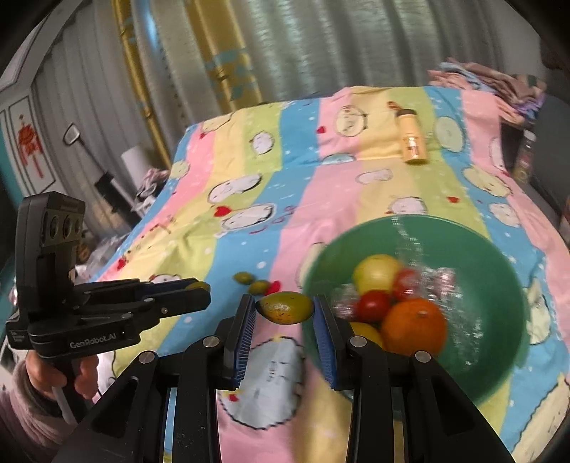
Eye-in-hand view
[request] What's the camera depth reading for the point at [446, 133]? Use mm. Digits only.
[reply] 432
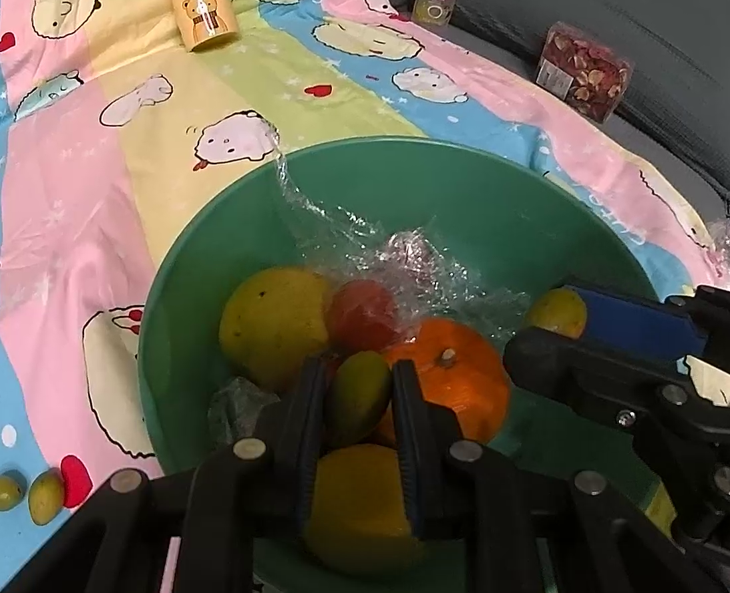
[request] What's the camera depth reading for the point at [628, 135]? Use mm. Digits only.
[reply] 463
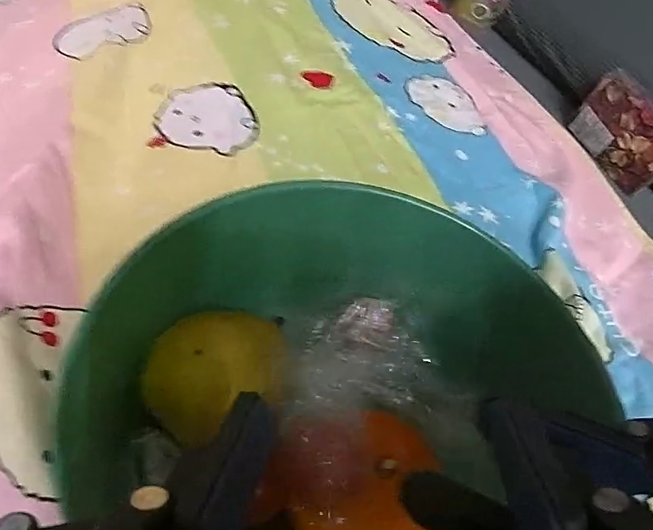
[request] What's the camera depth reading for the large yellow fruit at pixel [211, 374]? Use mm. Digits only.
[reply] 168
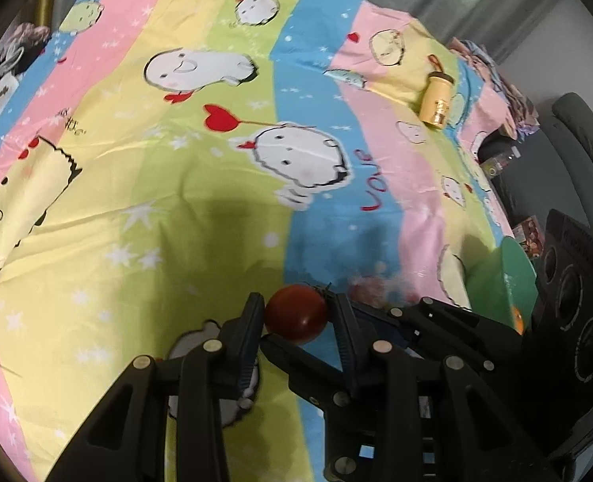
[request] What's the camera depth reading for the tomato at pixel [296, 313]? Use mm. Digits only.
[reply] 114
